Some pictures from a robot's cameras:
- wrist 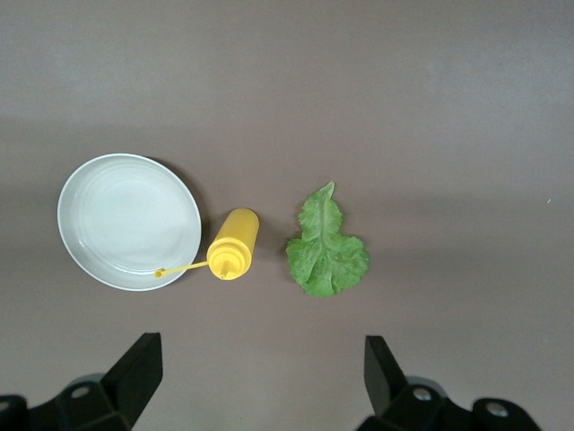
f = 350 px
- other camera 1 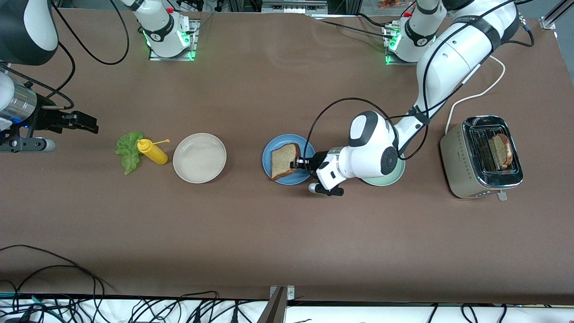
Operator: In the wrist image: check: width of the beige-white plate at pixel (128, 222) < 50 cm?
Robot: Yes
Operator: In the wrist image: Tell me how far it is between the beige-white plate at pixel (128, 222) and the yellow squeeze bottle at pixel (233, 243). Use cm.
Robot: 21.6 cm
